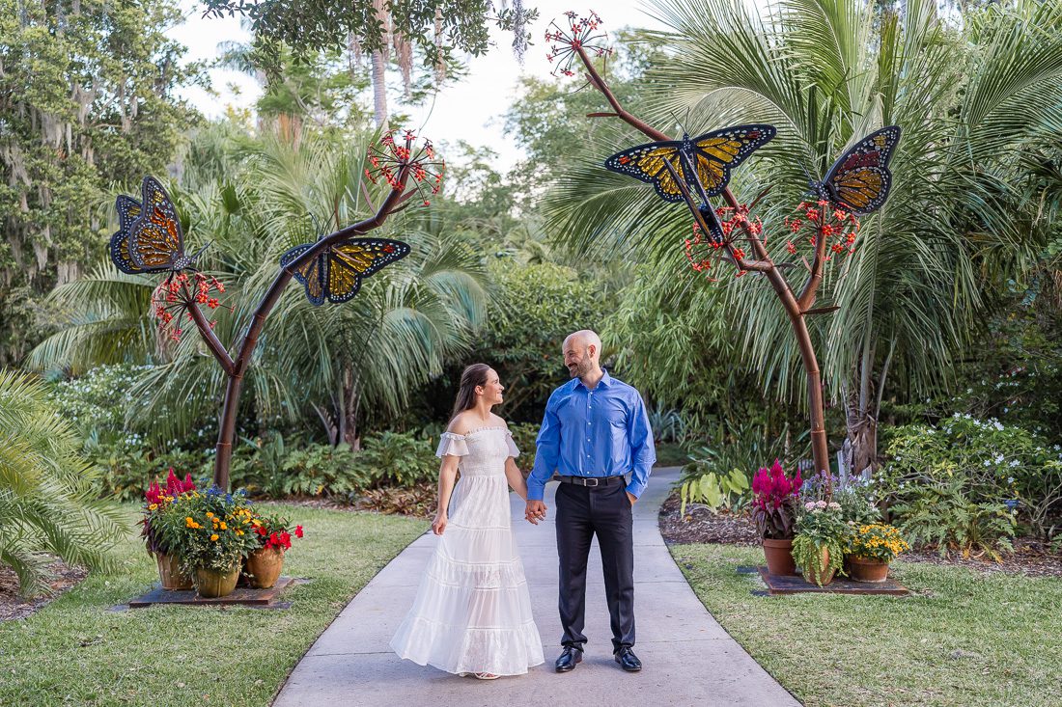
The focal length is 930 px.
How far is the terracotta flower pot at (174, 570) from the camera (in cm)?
661.3
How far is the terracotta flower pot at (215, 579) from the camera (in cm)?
639.5
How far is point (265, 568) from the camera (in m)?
6.691
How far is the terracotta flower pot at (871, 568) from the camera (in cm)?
648.4
